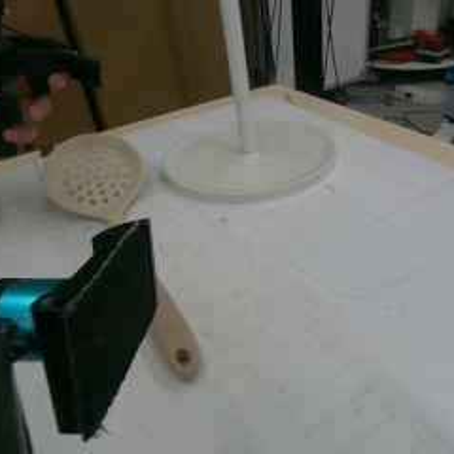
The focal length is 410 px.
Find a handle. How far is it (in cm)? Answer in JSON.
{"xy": [173, 335], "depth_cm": 26.6}
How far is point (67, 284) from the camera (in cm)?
7.2
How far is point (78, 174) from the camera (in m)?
0.45
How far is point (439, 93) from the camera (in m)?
2.68
